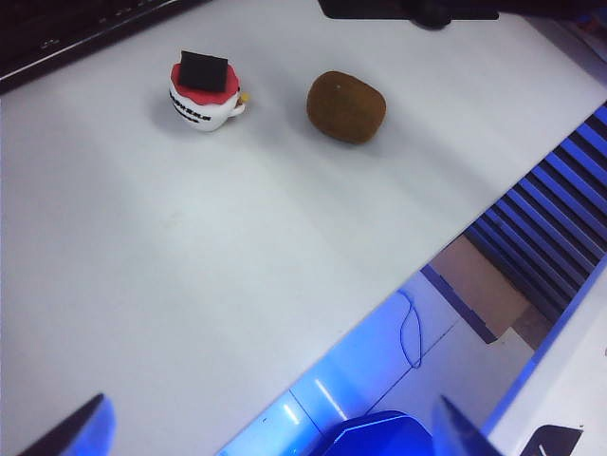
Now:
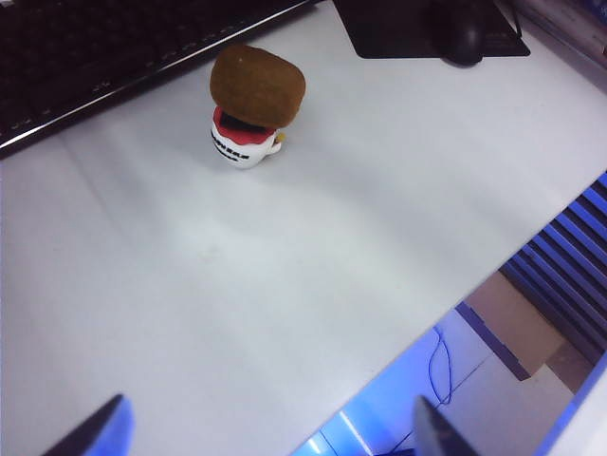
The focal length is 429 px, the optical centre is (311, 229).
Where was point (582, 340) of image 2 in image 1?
[545, 303]
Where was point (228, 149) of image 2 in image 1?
[187, 110]
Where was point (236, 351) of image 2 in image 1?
[202, 317]
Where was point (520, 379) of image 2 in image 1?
[487, 342]
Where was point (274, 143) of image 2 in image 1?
[237, 104]
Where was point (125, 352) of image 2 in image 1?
[85, 321]
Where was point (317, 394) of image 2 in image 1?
[285, 356]
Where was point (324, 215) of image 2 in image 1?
[291, 179]
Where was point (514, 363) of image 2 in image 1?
[481, 327]
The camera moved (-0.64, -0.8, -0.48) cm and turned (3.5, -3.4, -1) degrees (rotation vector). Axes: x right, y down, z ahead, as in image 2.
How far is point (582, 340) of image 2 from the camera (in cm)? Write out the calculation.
Same point in image 1: (545, 303)
Lens distortion: small
Without the rotation = (545, 303) rotated by (-3.5, 3.4, 1) degrees = (581, 338)
Shift in y = 338 - 340 = -2 px, too small to triangulate
Depth ≈ 116.1 cm
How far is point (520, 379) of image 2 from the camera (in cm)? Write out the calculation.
Same point in image 1: (487, 342)
Lens distortion: small
Without the rotation = (487, 342) rotated by (-3.5, 3.4, 1) degrees = (519, 377)
Shift in y = 377 - 379 = -2 px, too small to triangulate
Depth ≈ 119.9 cm
